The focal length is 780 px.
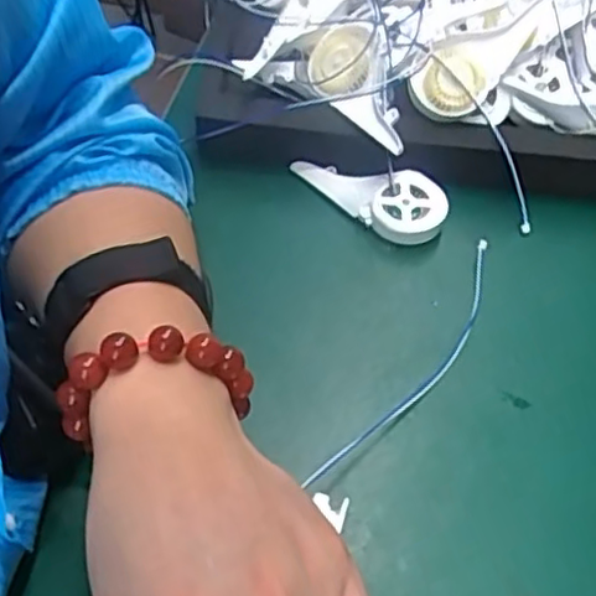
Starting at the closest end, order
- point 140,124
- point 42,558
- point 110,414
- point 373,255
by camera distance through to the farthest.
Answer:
point 110,414 < point 42,558 < point 140,124 < point 373,255

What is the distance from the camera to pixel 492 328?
1.348 ft

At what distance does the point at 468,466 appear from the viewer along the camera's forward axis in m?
0.371

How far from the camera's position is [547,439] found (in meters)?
0.381

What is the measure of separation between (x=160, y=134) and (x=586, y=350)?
0.245 m

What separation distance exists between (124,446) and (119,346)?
1.51 inches

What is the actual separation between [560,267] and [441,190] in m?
0.080

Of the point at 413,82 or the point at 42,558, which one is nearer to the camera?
the point at 42,558

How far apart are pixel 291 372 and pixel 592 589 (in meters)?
0.172

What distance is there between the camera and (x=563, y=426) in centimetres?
38.5

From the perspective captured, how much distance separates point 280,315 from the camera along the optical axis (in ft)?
1.361

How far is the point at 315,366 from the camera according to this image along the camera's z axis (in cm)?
39.6

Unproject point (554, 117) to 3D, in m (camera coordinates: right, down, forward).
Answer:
(0.150, -0.105, 0.462)

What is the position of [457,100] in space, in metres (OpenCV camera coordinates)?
(0.090, -0.110, 0.448)

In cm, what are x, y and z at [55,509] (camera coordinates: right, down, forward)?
(-11.0, 9.6, 35.1)

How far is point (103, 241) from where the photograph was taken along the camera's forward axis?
35.4 centimetres

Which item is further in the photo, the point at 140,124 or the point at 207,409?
the point at 140,124

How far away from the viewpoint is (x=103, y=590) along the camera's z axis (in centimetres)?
25.9

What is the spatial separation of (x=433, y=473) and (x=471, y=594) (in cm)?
5.7

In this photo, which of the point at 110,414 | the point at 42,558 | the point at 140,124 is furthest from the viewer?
the point at 140,124

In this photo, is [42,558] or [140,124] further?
[140,124]

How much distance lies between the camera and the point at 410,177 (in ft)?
1.481

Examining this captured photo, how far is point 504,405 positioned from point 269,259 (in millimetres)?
150
